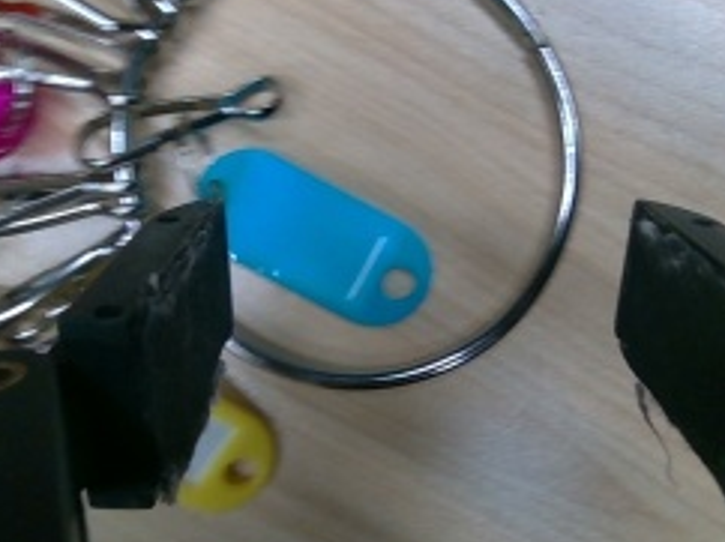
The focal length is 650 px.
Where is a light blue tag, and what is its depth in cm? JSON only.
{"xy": [319, 235], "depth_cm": 12.4}
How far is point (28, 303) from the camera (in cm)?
12.6
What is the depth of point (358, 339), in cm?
13.1
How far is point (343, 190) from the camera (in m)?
0.125
